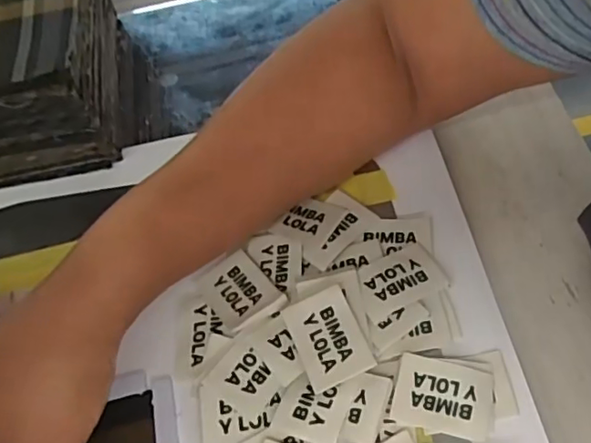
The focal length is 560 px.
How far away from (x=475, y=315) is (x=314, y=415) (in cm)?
10.1

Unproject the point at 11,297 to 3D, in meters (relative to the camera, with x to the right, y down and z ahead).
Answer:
(-0.163, 0.045, 0.359)

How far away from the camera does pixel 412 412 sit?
0.269m

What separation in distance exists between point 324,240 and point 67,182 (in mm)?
184

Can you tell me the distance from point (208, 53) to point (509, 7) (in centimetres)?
25.4

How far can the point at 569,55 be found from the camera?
26.3cm

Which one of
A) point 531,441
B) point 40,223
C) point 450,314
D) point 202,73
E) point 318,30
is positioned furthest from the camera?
point 202,73

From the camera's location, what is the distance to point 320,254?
322 millimetres

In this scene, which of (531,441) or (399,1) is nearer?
(531,441)

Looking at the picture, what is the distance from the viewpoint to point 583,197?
0.340 metres

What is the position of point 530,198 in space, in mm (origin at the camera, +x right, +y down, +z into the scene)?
(154, -15, 347)

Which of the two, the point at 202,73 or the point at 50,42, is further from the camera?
the point at 202,73

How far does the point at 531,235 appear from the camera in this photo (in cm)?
33.2

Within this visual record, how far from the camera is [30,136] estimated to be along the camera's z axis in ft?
1.192

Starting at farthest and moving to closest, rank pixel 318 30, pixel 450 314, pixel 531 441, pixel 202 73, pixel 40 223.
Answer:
pixel 202 73, pixel 40 223, pixel 318 30, pixel 450 314, pixel 531 441

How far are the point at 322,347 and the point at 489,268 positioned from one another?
114 mm

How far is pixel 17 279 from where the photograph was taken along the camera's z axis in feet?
1.191

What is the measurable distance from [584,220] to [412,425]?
138 millimetres

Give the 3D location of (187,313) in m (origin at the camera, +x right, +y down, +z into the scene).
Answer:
(-0.058, 0.052, 0.326)

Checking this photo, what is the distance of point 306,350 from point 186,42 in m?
0.277

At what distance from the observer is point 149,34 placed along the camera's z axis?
465mm

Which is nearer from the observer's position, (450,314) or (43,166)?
(450,314)

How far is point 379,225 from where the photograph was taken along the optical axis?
0.329 m
